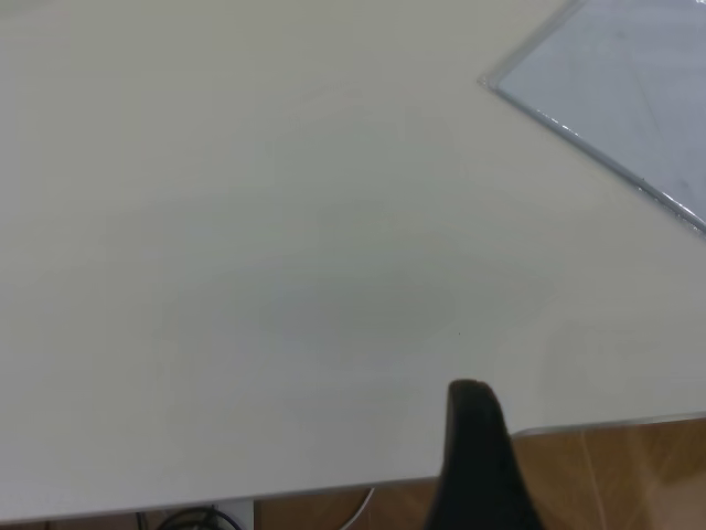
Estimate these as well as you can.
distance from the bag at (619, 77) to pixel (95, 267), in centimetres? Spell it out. Forty-six centimetres.
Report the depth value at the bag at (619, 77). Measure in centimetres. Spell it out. Fifty-eight centimetres.
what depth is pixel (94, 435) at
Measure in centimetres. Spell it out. Forty-five centimetres.
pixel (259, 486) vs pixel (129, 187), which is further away Pixel (129, 187).
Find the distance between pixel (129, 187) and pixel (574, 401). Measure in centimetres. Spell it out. Thirty-seven centimetres.
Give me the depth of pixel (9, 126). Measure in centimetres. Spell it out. Fifty-seven centimetres.
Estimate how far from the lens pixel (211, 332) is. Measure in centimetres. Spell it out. Forty-nine centimetres.
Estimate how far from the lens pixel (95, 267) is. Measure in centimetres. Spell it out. Fifty-one centimetres.
